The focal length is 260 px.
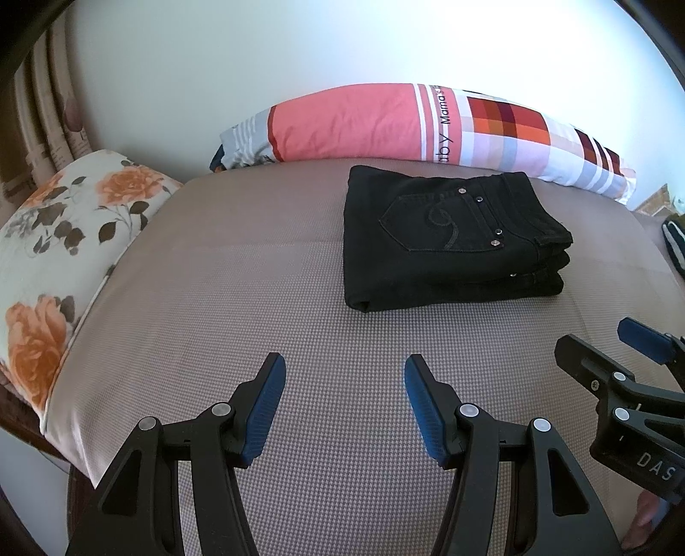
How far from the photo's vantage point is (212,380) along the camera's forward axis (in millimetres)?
207

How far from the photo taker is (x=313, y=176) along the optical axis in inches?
16.80

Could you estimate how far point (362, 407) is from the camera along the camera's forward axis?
7.32 inches

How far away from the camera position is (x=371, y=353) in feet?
0.707

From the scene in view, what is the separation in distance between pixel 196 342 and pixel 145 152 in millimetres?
713

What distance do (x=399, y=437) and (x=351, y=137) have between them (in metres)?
0.468

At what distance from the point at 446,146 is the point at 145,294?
53.4 cm

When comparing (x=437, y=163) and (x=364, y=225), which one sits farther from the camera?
(x=437, y=163)

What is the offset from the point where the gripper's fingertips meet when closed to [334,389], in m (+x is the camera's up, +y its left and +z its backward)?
(-0.044, 0.007, -0.067)

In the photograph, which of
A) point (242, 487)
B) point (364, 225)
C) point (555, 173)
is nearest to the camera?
point (242, 487)

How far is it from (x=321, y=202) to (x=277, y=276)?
0.151 metres

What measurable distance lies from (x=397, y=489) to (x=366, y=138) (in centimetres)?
50.1

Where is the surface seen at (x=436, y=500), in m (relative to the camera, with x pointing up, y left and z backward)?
(-0.148, -0.065, -0.133)

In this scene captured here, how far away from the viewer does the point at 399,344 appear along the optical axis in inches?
8.56

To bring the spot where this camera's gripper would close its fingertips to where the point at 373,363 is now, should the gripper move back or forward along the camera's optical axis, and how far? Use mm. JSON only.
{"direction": "forward", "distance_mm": 79}

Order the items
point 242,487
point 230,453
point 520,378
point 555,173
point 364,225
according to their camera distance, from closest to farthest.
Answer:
point 230,453, point 242,487, point 520,378, point 364,225, point 555,173

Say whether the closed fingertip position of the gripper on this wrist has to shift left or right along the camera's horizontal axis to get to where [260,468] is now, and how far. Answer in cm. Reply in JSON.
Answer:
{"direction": "left", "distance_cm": 6.2}

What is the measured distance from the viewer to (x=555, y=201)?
0.350 meters

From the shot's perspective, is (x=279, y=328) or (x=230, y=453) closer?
(x=230, y=453)

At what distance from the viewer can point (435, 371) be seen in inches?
7.80

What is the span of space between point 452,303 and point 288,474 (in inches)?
8.16

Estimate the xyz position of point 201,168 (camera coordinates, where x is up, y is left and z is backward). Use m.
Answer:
(0.333, 0.389, -0.588)

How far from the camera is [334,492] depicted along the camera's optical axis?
5.71 inches

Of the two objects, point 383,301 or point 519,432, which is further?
point 383,301

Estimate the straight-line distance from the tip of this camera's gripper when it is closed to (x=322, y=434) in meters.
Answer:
0.087

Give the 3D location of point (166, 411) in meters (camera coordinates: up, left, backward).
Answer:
(-0.114, 0.166, -0.187)

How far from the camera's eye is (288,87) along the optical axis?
1.390 ft
